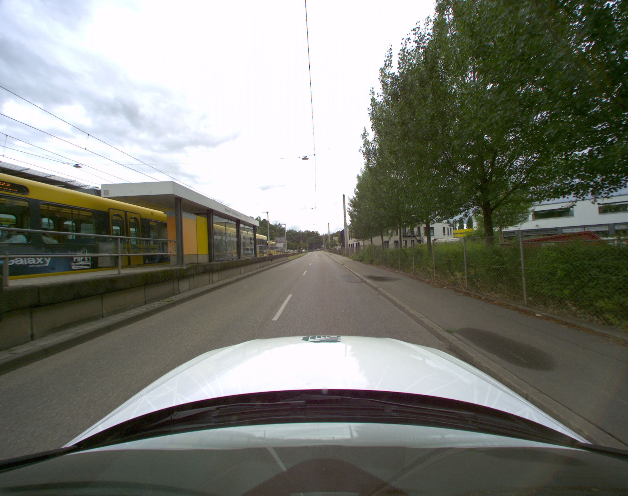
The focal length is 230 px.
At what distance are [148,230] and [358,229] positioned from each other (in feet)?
60.3

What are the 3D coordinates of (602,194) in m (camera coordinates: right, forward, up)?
(5.99, 4.96, 1.09)

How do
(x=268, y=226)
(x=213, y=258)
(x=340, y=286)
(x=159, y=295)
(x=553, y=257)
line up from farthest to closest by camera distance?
(x=268, y=226) → (x=213, y=258) → (x=340, y=286) → (x=159, y=295) → (x=553, y=257)

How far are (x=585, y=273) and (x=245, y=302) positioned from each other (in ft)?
23.6

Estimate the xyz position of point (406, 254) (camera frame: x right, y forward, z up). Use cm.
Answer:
(468, 1242, -42)

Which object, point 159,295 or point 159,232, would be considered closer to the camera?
point 159,295

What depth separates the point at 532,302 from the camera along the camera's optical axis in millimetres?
5007

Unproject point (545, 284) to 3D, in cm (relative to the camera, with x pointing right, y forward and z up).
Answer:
(443, 459, -74)

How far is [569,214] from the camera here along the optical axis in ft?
119

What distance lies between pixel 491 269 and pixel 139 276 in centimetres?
905

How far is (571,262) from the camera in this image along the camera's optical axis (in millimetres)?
4155

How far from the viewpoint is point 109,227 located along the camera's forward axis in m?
8.08

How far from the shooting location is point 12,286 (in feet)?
11.5

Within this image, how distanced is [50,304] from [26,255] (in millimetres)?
876

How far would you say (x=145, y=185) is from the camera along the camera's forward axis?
7565mm

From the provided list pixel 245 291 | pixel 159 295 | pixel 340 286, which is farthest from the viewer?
pixel 340 286

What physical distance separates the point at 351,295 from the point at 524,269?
4332mm

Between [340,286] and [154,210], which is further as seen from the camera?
[154,210]

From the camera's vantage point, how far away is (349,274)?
13905 mm

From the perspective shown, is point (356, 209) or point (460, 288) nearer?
point (460, 288)

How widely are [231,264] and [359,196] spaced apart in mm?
15186

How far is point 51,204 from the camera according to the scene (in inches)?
251

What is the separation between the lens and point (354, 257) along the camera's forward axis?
27528 mm
